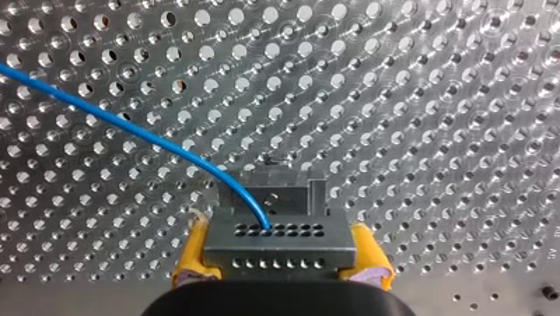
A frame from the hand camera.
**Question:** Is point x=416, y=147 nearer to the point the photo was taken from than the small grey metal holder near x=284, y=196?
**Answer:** No

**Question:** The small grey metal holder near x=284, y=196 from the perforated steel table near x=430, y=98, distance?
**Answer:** They're about 161 millimetres apart.

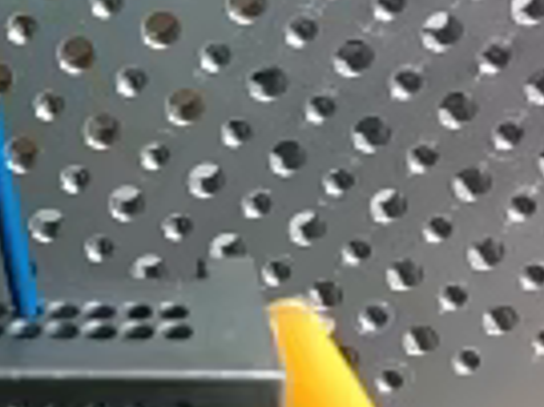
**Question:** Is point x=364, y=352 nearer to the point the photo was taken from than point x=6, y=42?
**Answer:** No

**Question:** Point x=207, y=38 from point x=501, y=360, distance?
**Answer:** They're about 118 millimetres apart.

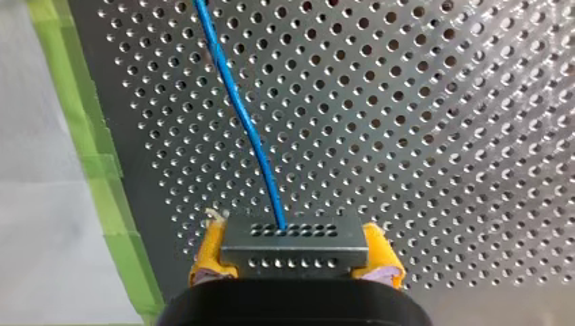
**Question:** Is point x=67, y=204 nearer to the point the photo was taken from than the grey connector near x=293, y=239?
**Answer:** No

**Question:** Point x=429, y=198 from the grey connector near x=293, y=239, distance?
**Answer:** They're about 275 millimetres apart.

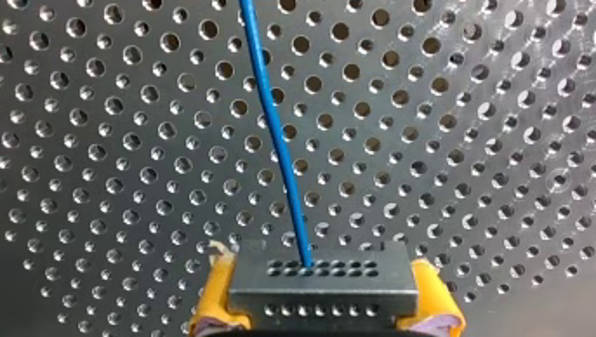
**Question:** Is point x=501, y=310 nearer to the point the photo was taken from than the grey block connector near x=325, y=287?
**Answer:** No

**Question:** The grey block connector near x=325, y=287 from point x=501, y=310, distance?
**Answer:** They're about 241 millimetres apart.

